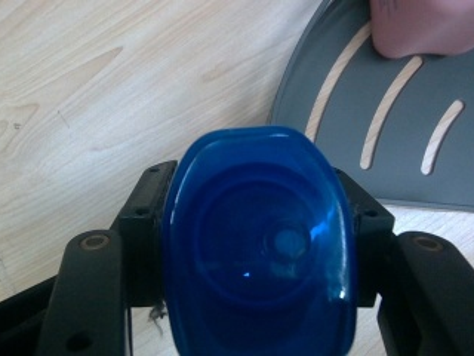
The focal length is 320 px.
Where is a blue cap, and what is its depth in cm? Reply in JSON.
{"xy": [258, 254], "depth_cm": 7.3}
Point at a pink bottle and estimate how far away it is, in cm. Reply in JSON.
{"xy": [418, 25], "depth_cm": 17.2}
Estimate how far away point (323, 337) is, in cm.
6.9
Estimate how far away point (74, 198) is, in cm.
22.1
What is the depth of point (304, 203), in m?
0.074
